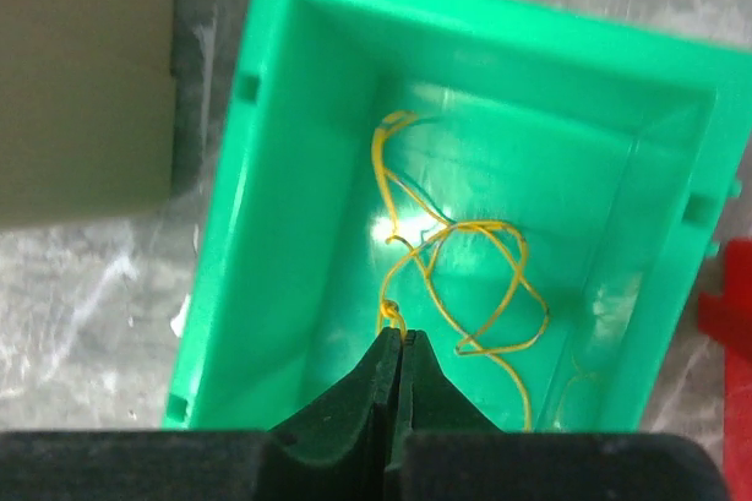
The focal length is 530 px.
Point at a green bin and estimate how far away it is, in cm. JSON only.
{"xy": [262, 226], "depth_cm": 14.9}
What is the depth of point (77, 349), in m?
0.24
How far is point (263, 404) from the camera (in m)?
0.19
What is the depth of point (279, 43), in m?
0.13
